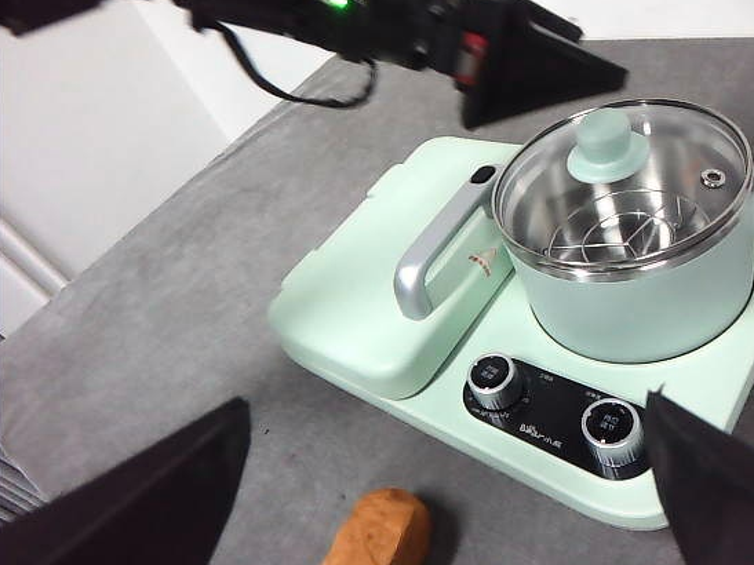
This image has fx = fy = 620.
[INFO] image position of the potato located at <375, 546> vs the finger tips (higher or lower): lower
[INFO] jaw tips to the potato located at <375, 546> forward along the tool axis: 19.1 centimeters
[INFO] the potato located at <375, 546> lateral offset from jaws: left by 4.4 centimeters
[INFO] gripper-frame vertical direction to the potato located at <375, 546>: down
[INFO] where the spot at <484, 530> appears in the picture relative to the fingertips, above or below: below
